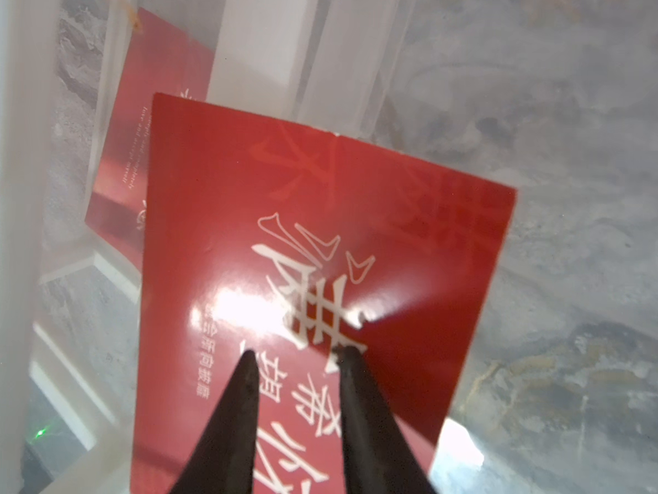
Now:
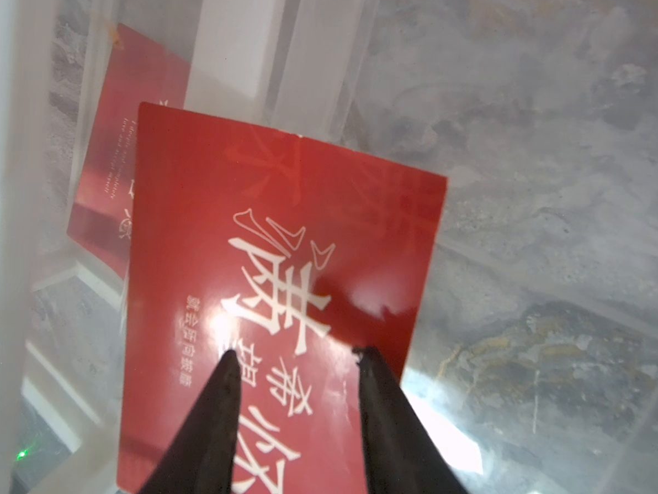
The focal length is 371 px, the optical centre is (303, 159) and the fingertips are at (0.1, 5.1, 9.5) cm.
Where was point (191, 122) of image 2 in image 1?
[212, 116]
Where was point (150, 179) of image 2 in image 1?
[165, 177]
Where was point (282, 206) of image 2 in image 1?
[313, 212]
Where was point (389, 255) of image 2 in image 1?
[440, 273]
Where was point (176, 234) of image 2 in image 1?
[195, 239]
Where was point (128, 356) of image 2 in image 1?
[141, 366]
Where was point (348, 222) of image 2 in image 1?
[391, 233]
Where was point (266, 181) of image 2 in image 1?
[296, 183]
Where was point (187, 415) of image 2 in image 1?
[205, 427]
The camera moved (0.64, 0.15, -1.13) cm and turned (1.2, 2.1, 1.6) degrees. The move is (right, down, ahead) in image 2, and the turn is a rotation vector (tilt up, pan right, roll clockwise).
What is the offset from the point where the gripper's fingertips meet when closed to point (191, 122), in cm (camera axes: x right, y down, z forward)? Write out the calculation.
Match in image 1: (212, 116)
Lens distortion: small
With the camera's turn undone = (212, 116) rotated by (-1.2, -2.1, -1.6) degrees = (197, 126)
Disparity in x = 197 - 191 = 6 px, too small to triangulate
Depth by eye ≈ 10.2 cm
Right of the camera = (x - centre x) × depth / focal length = (191 - 303) × 10.2 / 371 = -3.1 cm
Down from the camera = (y - centre y) × depth / focal length = (122 - 159) × 10.2 / 371 = -1.0 cm
From the fingertips = (right, down, depth) - fingertips = (-3.1, -1.0, 10.2) - (0.1, 5.1, 9.5) = (-3.2, -6.1, 0.7) cm
Would the fingertips close on that exact spot? no
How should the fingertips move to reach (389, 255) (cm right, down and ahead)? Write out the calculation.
Match in image 1: (440, 273)
Lens distortion: small
With the camera's turn undone = (440, 273) rotated by (-1.2, -2.1, -1.6) degrees = (429, 276)
Disparity in x = 429 - 389 = 40 px
Pixels from centre = 429 - 303 = 126 px
Depth = (focal length × move right - pixels from centre × move ahead) / disparity = (371 × 0.64 - 126 × (-1.13)) / 40 = (237.44 - (-142.38)) / 40 = 379.82 / 40 = 9.5 cm
Right of the camera ≈ 2.2 cm
Down from the camera ≈ 2.3 cm
From the fingertips = (right, down, depth) - fingertips = (2.2, 2.3, 9.5) - (0.1, 5.1, 9.5) = (2.1, -2.8, 0.0) cm
Would the fingertips close on that exact spot? no
